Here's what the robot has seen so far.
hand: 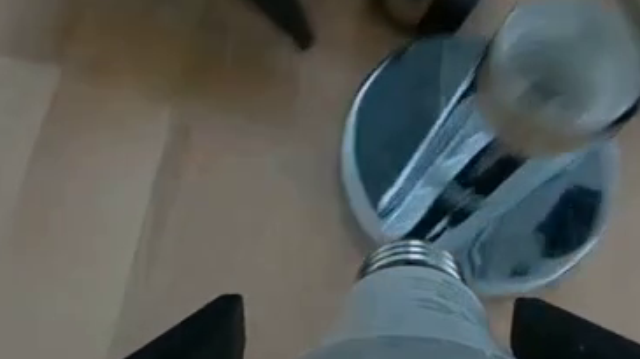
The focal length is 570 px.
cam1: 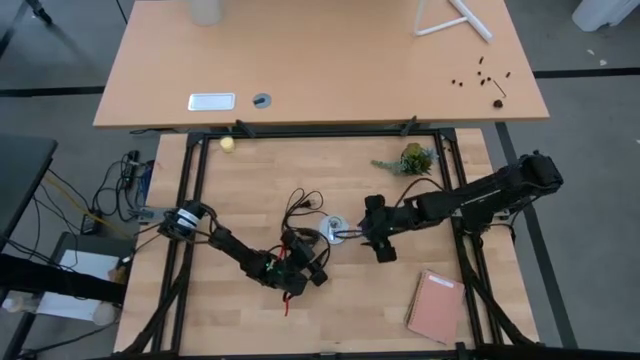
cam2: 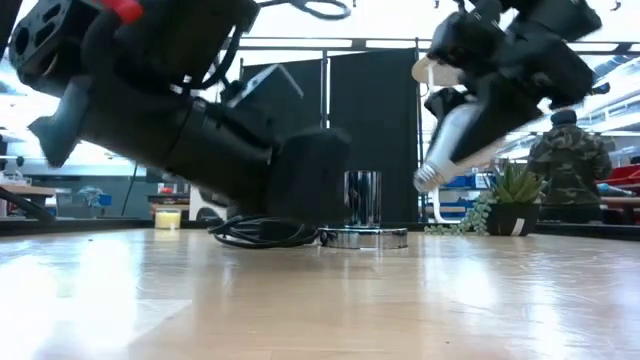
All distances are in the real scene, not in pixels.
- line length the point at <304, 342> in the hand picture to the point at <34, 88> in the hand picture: 12.9 cm
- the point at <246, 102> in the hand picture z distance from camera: 21.1 cm
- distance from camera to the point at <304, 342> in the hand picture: 18.2 cm
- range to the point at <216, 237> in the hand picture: 19.1 cm
